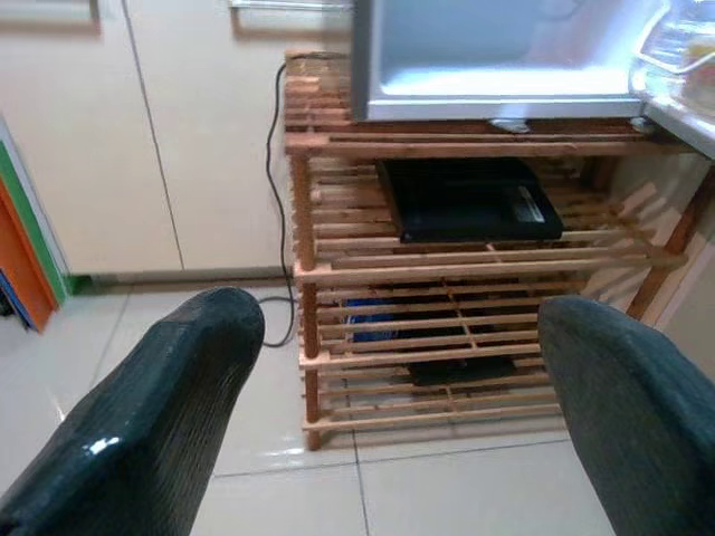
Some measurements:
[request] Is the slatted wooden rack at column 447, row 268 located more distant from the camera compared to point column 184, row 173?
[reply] no
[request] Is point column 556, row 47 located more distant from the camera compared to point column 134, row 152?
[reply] no
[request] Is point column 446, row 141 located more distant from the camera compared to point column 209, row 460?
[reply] yes
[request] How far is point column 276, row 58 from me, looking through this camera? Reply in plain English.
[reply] Depth: 34.0 inches.
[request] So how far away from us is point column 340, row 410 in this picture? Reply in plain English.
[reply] Somewhere near 34.0 inches.
